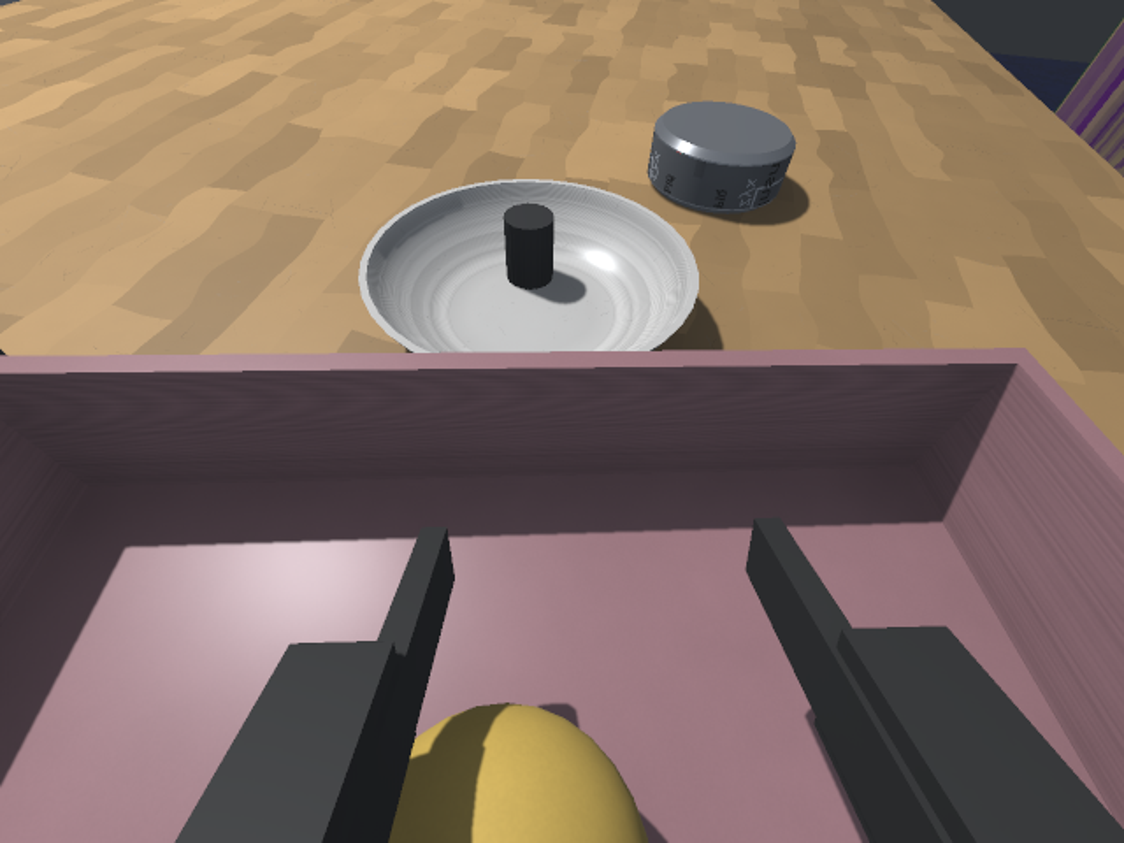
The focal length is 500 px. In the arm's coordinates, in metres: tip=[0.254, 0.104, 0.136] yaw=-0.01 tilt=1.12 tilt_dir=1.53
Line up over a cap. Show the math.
Cap: pixel (529, 244)
Going straight down, the gripper lands at: (582, 620)
Offset right in the picture ≈ -0.018 m
Offset up in the picture ≈ 0.157 m
Picture right, in the arm's axes = (cos(yaw), sin(yaw)) = (cos(-0.01), sin(-0.01)) = (1.000, -0.010)
Picture up, in the arm's axes = (-sin(yaw), cos(yaw)) = (0.010, 1.000)
Move = offset right × picture right + offset up × picture up = -0.018 × (1.000, -0.010) + 0.157 × (0.010, 1.000) = (-0.016, 0.157) m
Goal = tip + move = (0.254, 0.104) + (-0.016, 0.157) = (0.238, 0.261) m
Length of the move = √((-0.016)² + 0.157²) = 0.158 m
Lined up to begin with (within 0.02 m)? 0.158 ≥ 0.02, so no
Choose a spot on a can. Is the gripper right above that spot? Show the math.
Can: pixel (719, 157)
Going straight down, the gripper lands at: (582, 620)
Offset right in the picture ≈ 0.087 m
Offset up in the picture ≈ 0.241 m
Picture right, in the arm's axes = (cos(yaw), sin(yaw)) = (cos(-0.01), sin(-0.01)) = (1.000, -0.010)
Picture up, in the arm's axes = (-sin(yaw), cos(yaw)) = (0.010, 1.000)
Move = offset right × picture right + offset up × picture up = 0.087 × (1.000, -0.010) + 0.241 × (0.010, 1.000) = (0.089, 0.240) m
Goal = tip + move = (0.254, 0.104) + (0.089, 0.240) = (0.343, 0.344) m
Length of the move = √(0.089² + 0.240²) = 0.256 m
Lined up (within 0.02 m)? 0.256 ≥ 0.02, so no
